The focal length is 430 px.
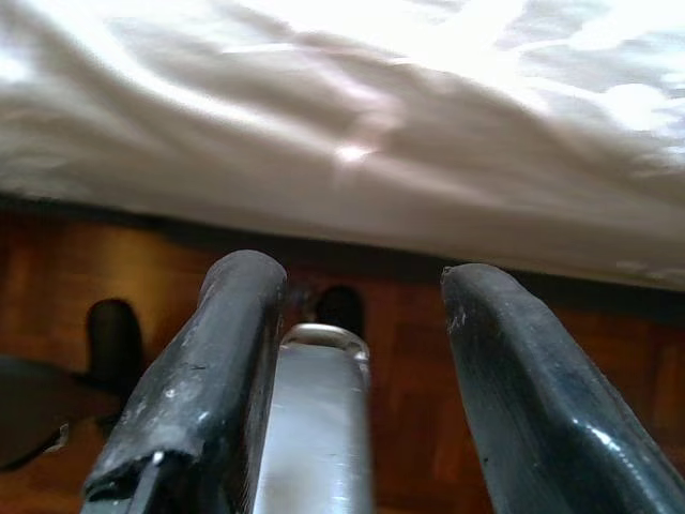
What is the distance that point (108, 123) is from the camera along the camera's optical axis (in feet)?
0.712

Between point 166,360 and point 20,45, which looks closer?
point 166,360

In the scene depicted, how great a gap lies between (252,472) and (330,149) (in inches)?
6.65

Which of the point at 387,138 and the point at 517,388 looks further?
the point at 387,138

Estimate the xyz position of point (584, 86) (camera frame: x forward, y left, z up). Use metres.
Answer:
(0.187, -0.110, 0.074)

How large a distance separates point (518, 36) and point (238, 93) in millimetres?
131

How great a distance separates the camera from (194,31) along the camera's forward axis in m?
0.200

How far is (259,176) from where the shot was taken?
0.223 meters

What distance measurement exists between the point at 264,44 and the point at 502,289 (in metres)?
0.171

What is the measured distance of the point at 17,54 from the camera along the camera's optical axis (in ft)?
0.692

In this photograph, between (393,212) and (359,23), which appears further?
(393,212)

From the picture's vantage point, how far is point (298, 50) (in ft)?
0.644

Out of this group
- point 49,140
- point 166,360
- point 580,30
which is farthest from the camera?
point 49,140

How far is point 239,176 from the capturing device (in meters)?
0.224

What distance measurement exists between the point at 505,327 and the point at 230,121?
17.8cm

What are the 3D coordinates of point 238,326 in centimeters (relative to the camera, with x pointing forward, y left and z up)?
(6.5, 1.5, -1.1)

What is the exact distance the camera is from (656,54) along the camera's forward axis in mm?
184

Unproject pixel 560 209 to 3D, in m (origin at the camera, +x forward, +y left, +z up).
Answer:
(0.214, -0.112, 0.022)

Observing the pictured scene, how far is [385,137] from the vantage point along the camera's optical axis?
0.202m

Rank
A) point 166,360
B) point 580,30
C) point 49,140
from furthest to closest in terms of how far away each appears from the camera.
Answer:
point 49,140 > point 580,30 > point 166,360

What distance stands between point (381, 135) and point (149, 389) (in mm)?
169

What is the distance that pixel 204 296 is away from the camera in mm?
75

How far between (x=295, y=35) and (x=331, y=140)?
0.163 feet
